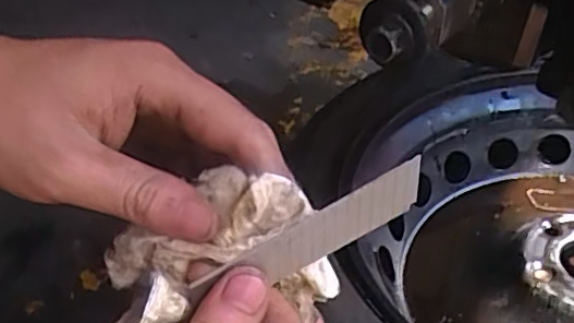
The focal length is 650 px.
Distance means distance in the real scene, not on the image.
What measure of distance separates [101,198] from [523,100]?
27.29 inches

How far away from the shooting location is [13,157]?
0.782 ft

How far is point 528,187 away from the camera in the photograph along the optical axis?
80.2 cm

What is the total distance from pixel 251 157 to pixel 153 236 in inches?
1.89

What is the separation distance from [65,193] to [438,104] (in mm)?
614

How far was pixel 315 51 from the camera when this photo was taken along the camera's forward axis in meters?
1.10

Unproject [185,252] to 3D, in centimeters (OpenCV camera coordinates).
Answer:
(-3.8, 3.5, 24.6)

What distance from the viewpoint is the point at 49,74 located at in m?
0.25

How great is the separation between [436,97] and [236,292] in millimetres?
602

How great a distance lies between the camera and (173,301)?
24.5 cm

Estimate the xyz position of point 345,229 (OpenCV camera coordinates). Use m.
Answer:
(0.022, 0.026, 0.239)

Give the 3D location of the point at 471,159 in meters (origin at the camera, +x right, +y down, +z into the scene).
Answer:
(0.223, 0.000, 0.787)

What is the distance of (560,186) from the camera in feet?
2.65

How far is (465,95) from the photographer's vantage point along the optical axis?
788 millimetres

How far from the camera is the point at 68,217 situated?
0.78 meters

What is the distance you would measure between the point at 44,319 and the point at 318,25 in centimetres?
70.6

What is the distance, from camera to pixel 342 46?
3.612 feet
